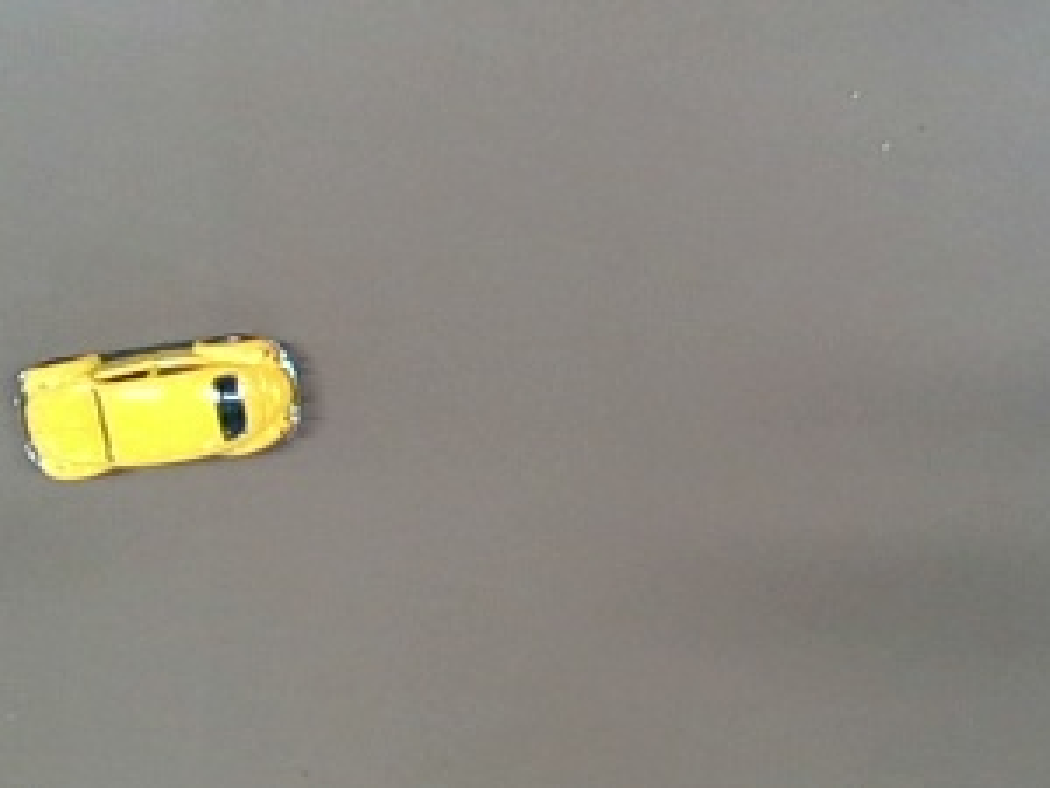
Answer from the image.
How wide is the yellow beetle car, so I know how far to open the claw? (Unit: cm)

4.3 cm

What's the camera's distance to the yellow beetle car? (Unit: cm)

51.5 cm

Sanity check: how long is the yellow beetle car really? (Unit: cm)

10.7 cm

